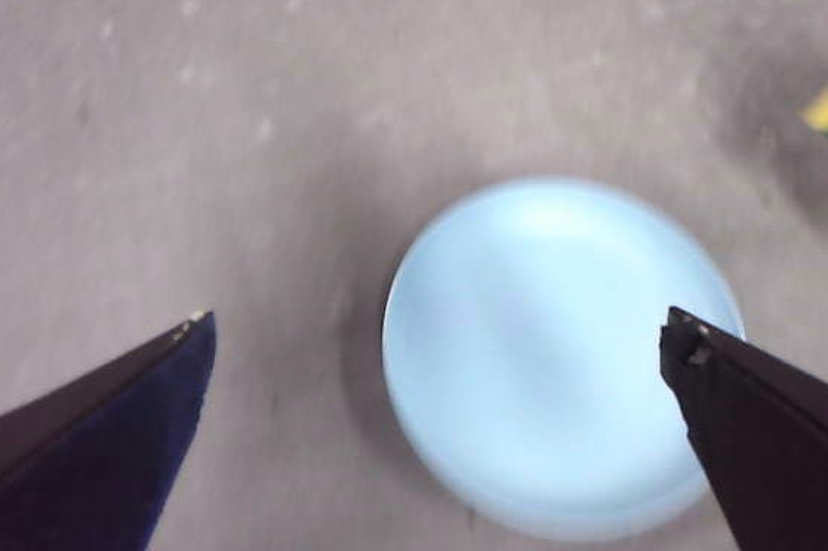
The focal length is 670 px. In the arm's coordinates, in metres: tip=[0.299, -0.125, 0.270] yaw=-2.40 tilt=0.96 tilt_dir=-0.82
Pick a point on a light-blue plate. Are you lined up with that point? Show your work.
Light-blue plate: pixel (532, 298)
Going straight down, the gripper lands at: (444, 537)
Gap right in the image ≈ 0.054 m
Gap up in the image ≈ 0.128 m
Image right, in the arm's axes = (cos(yaw), sin(yaw)) = (cos(-2.40), sin(-2.40)) = (-0.737, -0.675)
Image up, in the arm's axes = (-sin(yaw), cos(yaw)) = (0.675, -0.737)
Move = gap right × image right + gap up × image up = 0.054 × (-0.737, -0.675) + 0.128 × (0.675, -0.737) = (0.047, -0.131) m
Goal = tip + move = (0.299, -0.125) + (0.047, -0.131) = (0.346, -0.256) m
Length of the move = √(0.047² + (-0.131)²) = 0.139 m
Lined up (within 0.02 m)? 0.139 ≥ 0.02, so no
